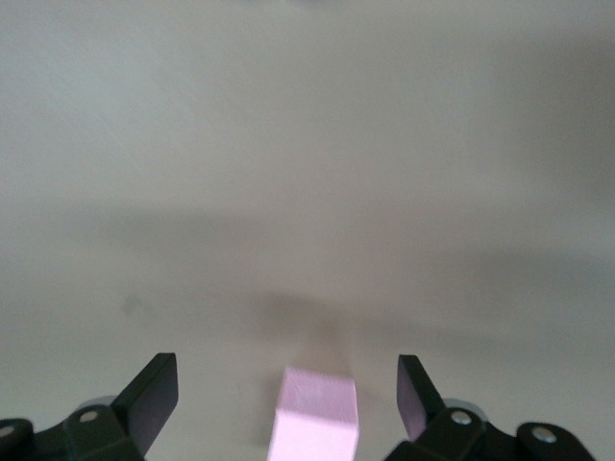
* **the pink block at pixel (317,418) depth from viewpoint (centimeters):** 26.0
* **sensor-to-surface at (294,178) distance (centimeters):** 28.6
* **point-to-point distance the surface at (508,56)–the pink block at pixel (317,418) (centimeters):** 28.8
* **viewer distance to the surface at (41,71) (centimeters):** 28.5
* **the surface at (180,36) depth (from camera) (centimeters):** 27.3
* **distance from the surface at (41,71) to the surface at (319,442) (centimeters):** 34.7
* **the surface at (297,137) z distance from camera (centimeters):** 28.1
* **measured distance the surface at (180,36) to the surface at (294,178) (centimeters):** 13.4
